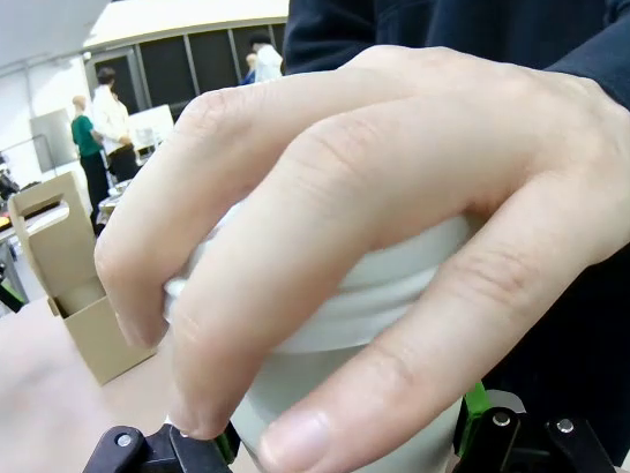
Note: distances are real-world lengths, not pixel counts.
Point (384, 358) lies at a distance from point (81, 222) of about 50cm.
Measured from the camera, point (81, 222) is 47cm away.
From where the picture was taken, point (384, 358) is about 7cm away.
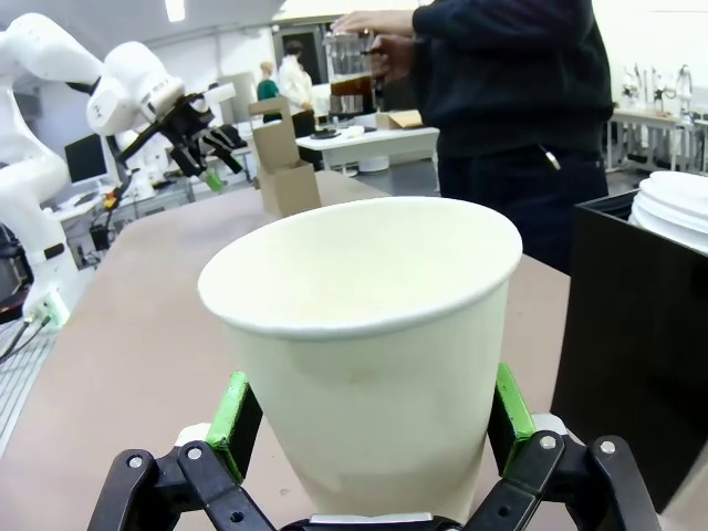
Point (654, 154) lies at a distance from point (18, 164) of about 573cm.
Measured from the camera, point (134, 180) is 205cm away.
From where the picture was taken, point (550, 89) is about 46cm away.
